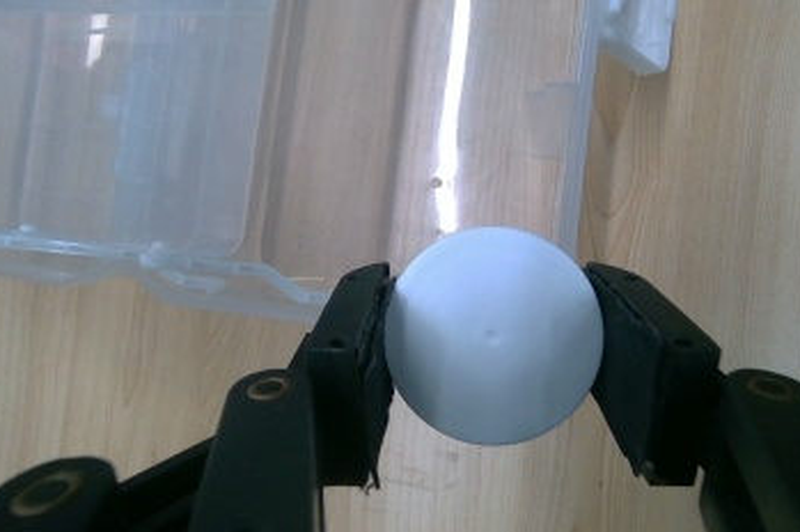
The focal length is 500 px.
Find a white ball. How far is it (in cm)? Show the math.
Location: (493, 326)
Opposite edges: (386, 335), (601, 335)
Span in pixels = 601 − 386 = 215 px
Real span ≈ 4.0 cm
Distance from the camera = focal length × real span ÷ span in pixels = 500 × 4.0 ÷ 215 = 9.3 cm
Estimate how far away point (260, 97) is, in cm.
31.4
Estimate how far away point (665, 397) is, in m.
0.073
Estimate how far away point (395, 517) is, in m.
0.291
